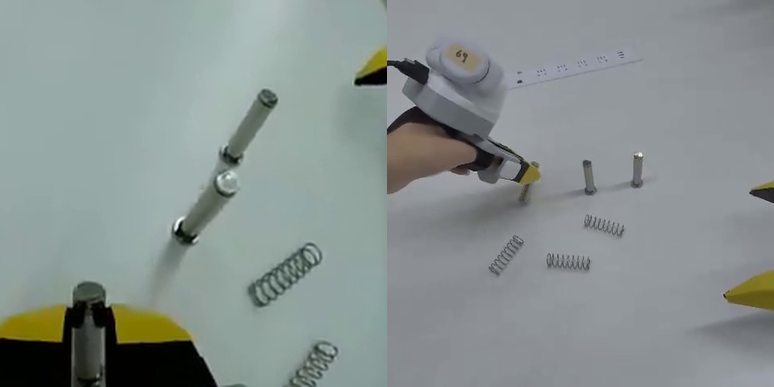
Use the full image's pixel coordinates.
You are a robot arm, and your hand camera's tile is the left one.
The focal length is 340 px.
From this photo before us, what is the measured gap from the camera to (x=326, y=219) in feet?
0.748

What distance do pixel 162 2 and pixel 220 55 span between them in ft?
0.302

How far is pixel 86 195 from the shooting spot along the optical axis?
0.590 feet

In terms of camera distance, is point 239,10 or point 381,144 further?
point 239,10

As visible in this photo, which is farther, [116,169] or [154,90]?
[154,90]

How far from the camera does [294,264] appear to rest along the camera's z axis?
0.201 meters

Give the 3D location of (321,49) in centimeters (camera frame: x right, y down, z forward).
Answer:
(16.0, -15.7, 34.8)

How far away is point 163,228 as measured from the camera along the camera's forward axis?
186 millimetres

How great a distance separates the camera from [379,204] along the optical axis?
0.255m

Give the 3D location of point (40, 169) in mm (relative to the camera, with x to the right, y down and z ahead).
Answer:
(-88, -13, 177)

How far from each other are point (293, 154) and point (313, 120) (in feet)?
0.170

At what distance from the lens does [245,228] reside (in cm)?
20.3

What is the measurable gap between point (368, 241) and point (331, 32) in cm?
28.9

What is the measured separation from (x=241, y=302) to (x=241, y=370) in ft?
0.126

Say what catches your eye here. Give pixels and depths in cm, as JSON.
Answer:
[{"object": "pin", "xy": [89, 333], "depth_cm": 11.7}]

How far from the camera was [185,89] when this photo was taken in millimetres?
244

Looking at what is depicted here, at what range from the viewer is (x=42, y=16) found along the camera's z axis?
0.242 m

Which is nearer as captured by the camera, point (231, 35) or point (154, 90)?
point (154, 90)
